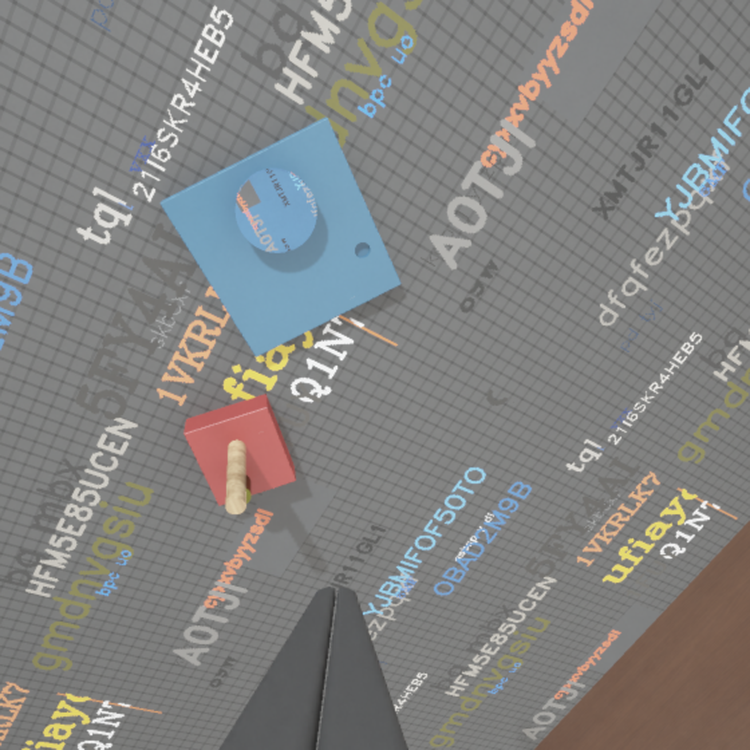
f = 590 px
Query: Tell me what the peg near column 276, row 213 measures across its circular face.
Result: About 1.8 in.
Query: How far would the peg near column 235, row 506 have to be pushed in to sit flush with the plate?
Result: About 2.4 in.
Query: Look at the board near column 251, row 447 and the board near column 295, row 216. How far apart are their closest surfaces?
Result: About 1.2 in.
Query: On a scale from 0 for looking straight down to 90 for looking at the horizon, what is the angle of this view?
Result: About 28°.
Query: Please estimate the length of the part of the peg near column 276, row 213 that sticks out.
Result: About 0.4 in.
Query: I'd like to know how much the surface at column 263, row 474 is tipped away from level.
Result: About 0°.
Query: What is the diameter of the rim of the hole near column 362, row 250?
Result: About 0.4 in.
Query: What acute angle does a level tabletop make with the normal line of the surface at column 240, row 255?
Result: About 90°.
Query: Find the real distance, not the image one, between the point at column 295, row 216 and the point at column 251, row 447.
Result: About 6.1 in.
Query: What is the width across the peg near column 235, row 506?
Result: About 0.5 in.
